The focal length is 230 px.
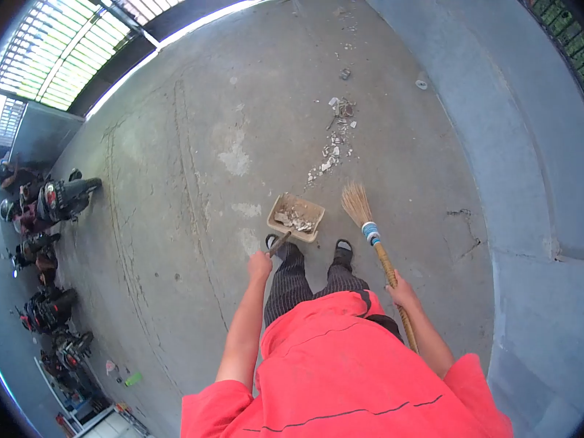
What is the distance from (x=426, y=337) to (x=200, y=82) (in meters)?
2.043

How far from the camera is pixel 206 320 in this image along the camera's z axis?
58.89 inches

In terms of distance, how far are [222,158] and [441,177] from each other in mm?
1479

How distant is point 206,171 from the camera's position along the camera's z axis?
1.481 m

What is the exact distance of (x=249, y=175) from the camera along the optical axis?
56.23 inches

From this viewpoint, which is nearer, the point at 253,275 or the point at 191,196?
the point at 253,275

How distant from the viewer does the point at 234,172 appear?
1.419 m

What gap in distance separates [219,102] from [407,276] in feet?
5.867

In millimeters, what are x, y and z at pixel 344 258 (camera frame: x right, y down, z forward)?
(310, 232, 1295)

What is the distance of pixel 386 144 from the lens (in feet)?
4.310

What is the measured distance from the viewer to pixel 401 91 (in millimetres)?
1250

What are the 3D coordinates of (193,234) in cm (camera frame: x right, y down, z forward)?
(-71.0, 11.1, 150.3)

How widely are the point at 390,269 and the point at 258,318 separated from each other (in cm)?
44.7

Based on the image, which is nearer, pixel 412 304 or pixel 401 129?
pixel 412 304

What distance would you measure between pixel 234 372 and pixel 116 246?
82.42 inches

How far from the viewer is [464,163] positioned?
1.176 meters

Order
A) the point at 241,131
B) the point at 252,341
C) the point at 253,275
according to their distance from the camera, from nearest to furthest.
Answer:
the point at 252,341
the point at 253,275
the point at 241,131

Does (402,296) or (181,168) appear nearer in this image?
(402,296)

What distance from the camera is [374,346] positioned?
0.292m

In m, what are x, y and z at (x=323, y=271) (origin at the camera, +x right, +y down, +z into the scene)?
(0.196, 0.334, 1.382)

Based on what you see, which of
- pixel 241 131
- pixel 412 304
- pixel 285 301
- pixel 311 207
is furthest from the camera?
pixel 241 131

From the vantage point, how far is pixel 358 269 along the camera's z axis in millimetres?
1307

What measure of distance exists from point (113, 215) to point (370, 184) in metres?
2.254
